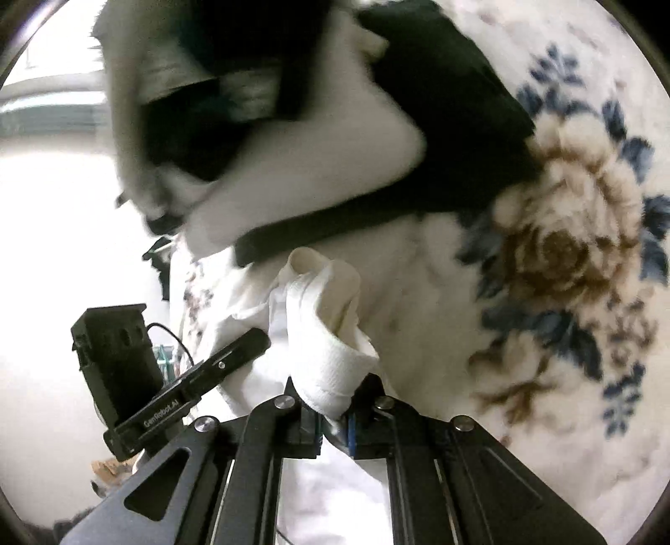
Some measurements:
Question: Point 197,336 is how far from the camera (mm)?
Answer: 474 mm

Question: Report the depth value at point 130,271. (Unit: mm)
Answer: 1437 mm

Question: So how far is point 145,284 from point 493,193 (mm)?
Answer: 2060 mm

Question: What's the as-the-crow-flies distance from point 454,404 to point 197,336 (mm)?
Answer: 491 mm

